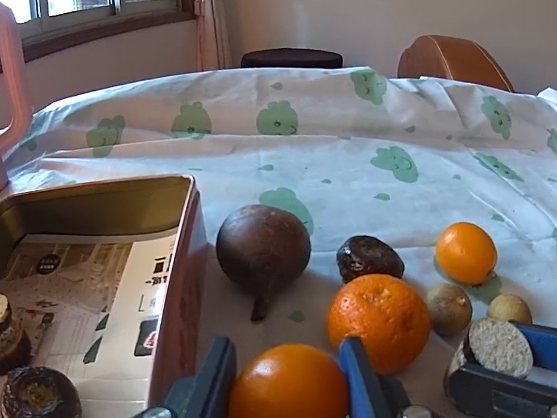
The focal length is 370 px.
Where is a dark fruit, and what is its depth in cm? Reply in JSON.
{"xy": [362, 254], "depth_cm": 19.1}
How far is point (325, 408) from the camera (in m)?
0.10
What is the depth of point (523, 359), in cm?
11.9
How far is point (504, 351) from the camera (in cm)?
12.2
